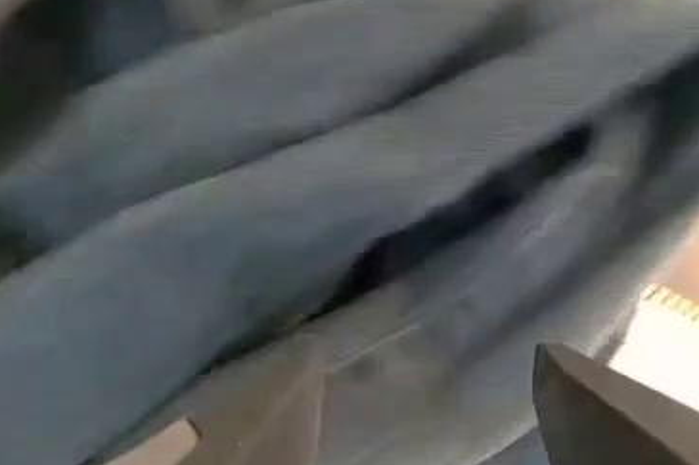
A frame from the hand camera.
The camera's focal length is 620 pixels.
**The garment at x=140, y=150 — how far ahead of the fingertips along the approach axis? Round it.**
Estimated 5 centimeters.

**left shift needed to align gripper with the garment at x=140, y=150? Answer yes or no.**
Yes

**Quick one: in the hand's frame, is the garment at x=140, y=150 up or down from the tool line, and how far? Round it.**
Move 3 centimeters up.

